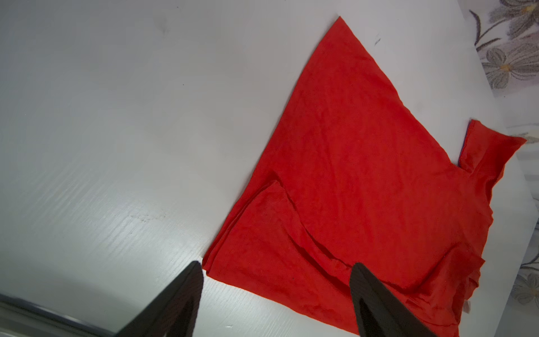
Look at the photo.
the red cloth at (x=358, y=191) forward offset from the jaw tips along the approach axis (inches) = 7.6
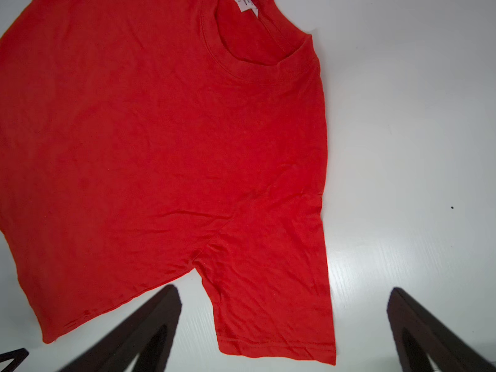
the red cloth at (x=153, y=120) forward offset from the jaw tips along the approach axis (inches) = 9.6
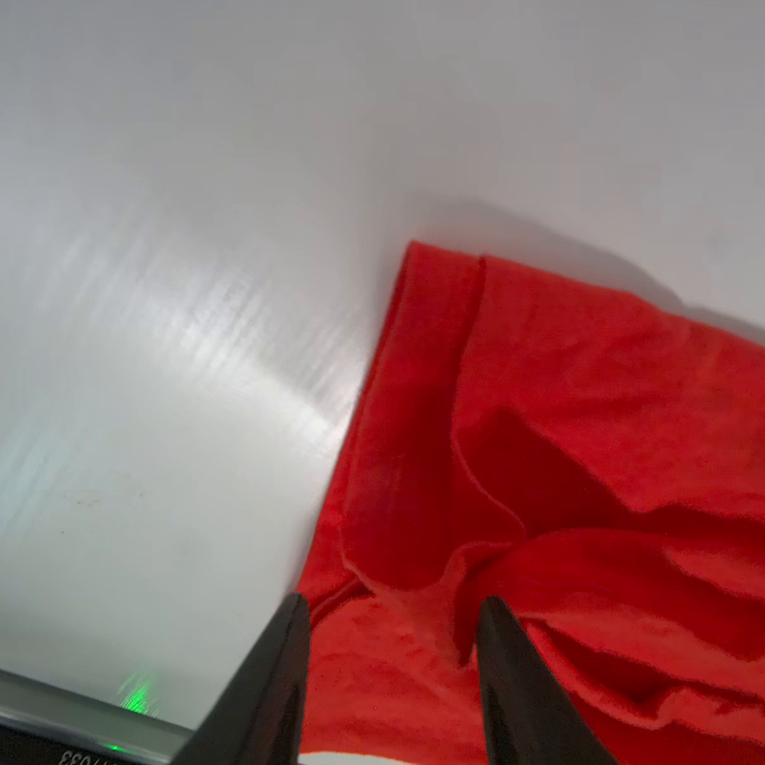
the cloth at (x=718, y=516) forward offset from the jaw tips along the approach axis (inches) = 1.7
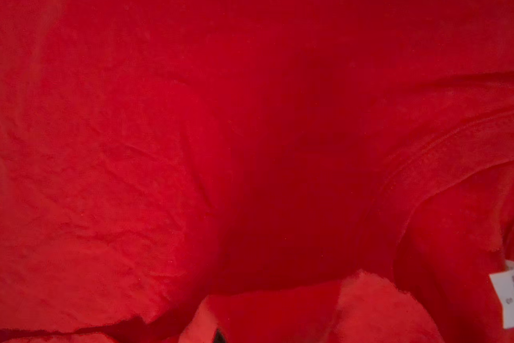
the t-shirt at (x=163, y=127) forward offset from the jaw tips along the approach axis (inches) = 4.2
